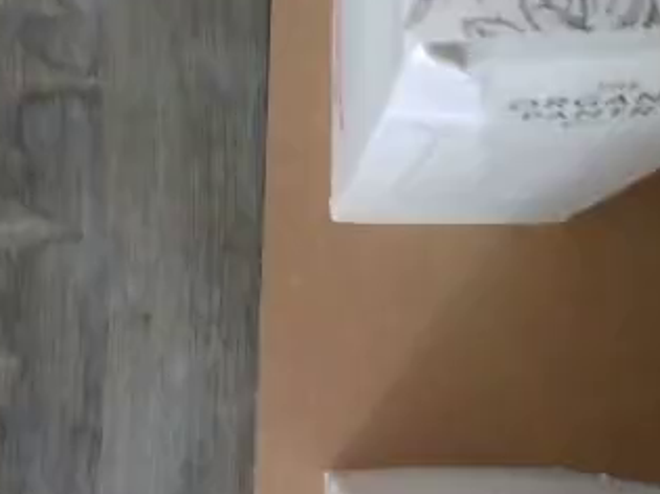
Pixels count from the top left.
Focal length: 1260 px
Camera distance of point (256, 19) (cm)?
~43.4 cm
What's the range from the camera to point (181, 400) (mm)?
~417 mm
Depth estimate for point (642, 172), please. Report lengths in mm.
~265 mm
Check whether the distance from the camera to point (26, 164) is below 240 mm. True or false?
False
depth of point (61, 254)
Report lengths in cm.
~41.9 cm
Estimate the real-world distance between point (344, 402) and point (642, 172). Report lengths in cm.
~11.9 cm
